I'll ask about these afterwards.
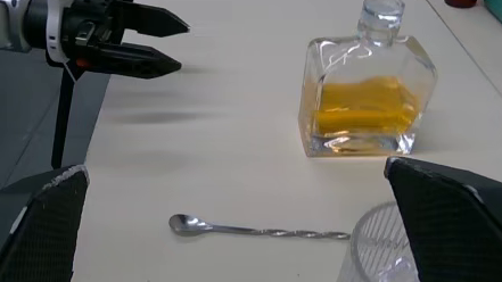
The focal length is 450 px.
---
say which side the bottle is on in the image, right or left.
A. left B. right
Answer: B. right
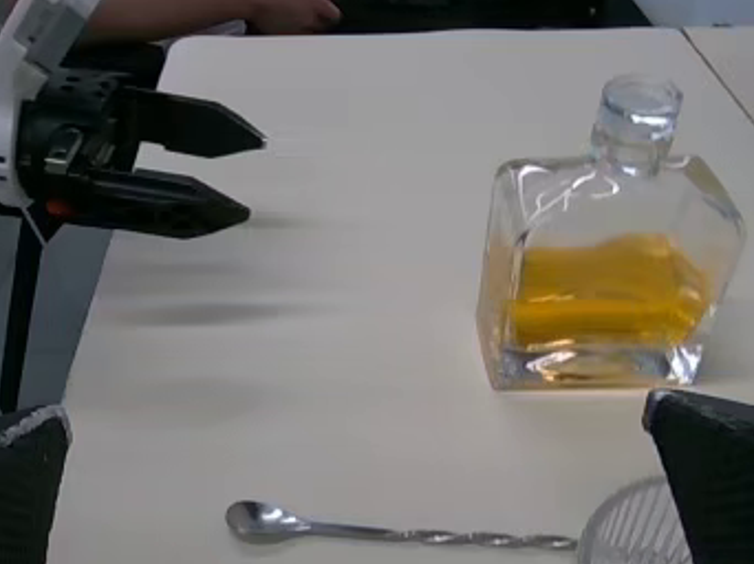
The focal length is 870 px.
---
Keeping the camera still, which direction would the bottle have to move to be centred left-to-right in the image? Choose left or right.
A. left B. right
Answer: A. left
